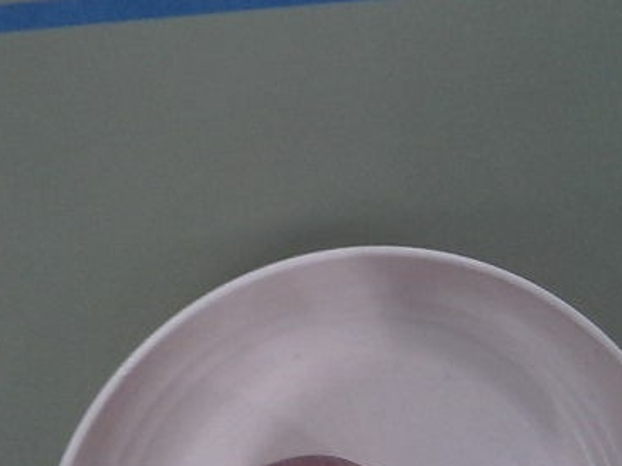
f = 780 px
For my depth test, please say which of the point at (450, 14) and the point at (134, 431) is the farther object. The point at (450, 14).
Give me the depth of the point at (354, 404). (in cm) 25.3 cm.
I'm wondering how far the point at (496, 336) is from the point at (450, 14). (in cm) 11.3 cm.
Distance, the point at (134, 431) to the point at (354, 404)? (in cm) 7.1 cm.
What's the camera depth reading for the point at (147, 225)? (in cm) 26.1 cm.
